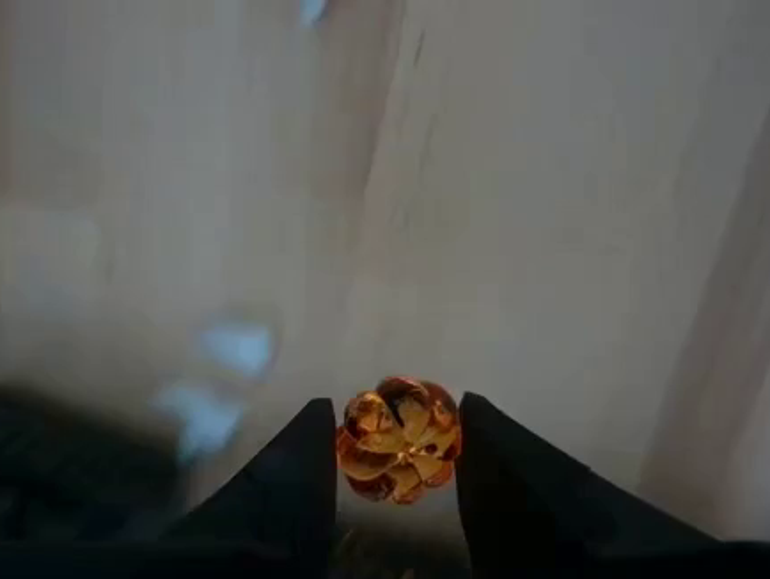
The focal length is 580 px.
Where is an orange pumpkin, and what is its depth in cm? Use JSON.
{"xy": [401, 428], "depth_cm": 9.2}
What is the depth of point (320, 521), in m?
0.08
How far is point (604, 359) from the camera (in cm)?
18.9
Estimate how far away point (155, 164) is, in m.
0.19
